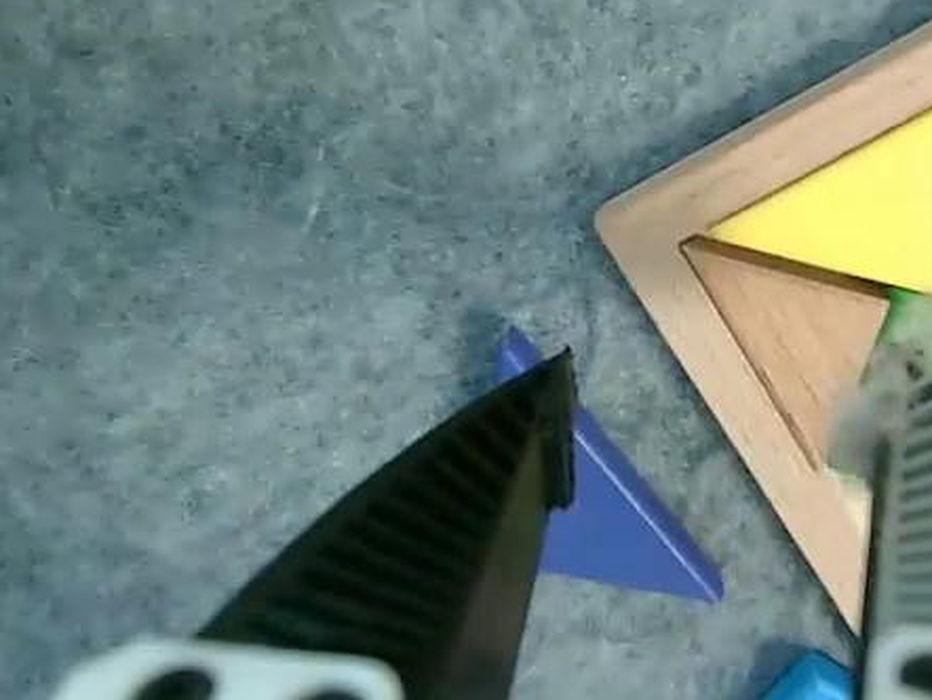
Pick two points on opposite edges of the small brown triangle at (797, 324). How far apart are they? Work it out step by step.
Real size ≈ 2.3 cm
Opposite edges: (748, 355), (868, 282)
Size in pixels = √((868 - 748)² + (355 - 282)²) = 140 px
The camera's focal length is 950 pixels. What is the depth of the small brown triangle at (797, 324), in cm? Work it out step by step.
Distance from the camera = focal length · real size / size in pixels = 950 · 2.3 / 140 = 15.6 cm
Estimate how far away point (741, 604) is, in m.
0.188
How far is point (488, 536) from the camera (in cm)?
9.9
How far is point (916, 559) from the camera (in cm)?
8.7
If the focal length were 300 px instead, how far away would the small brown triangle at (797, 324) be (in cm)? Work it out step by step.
Distance from the camera = focal length · real size / size in pixels = 300 · 2.3 / 140 = 4.9 cm
